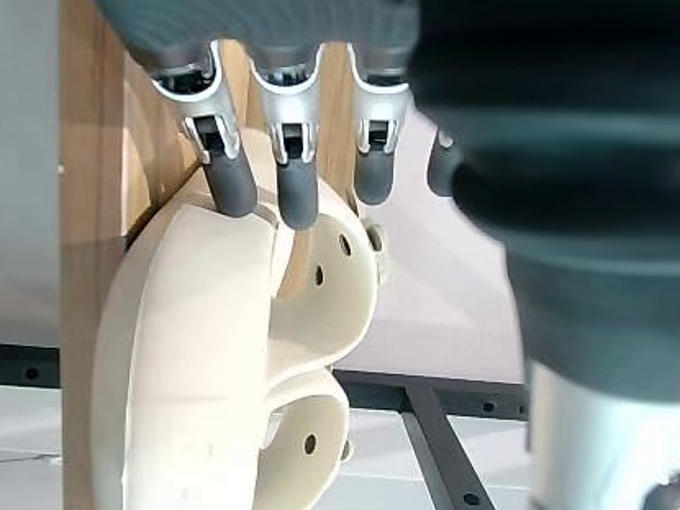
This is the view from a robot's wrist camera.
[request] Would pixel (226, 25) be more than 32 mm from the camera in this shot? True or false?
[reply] true
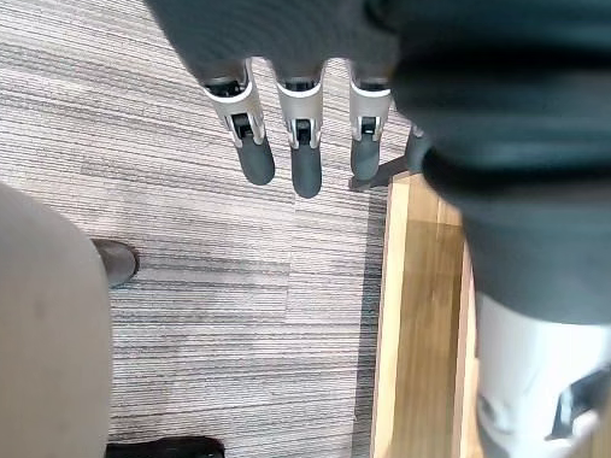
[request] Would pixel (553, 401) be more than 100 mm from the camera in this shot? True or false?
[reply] false
